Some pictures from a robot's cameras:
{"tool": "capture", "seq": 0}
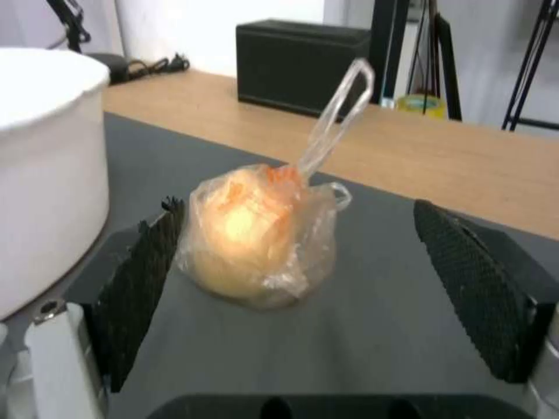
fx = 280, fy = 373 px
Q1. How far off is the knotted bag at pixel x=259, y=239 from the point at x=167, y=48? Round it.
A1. roughly 66 cm

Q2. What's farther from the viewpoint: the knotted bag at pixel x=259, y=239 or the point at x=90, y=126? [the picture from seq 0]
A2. the point at x=90, y=126

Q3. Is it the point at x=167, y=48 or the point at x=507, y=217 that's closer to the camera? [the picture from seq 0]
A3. the point at x=507, y=217

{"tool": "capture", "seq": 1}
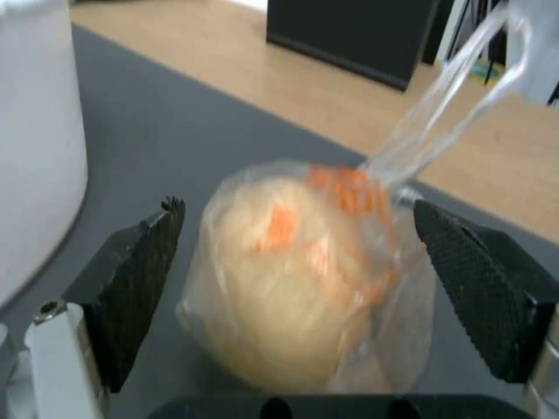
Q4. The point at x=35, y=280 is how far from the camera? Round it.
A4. roughly 14 cm

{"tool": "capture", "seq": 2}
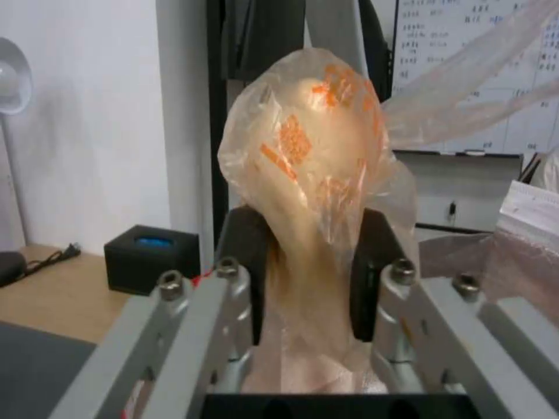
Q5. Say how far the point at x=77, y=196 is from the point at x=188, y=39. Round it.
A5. roughly 49 cm

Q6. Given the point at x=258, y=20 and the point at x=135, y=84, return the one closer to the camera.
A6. the point at x=135, y=84

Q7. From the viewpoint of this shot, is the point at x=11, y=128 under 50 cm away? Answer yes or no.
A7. no

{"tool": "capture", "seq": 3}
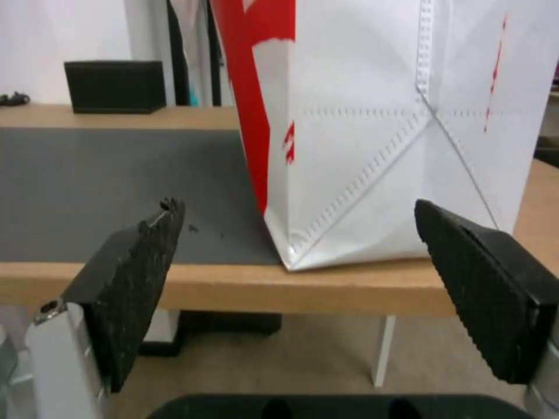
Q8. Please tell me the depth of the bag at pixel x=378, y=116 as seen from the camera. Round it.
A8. roughly 22 cm

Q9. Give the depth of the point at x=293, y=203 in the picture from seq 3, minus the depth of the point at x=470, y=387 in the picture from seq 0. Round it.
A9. 8 cm

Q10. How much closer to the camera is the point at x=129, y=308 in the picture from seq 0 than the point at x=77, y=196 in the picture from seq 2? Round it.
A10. 77 cm

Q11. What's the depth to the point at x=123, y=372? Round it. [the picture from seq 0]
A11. roughly 8 cm

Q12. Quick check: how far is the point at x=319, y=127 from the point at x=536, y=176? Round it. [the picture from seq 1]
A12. roughly 18 cm

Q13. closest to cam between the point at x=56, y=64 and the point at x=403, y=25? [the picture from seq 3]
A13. the point at x=403, y=25

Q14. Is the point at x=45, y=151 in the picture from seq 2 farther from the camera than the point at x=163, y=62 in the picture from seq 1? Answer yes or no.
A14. yes

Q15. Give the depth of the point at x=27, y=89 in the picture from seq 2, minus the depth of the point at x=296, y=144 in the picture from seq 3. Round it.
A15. 47 cm

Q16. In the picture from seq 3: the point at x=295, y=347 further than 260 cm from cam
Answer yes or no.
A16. no

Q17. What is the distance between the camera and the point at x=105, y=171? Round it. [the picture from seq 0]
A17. roughly 24 cm

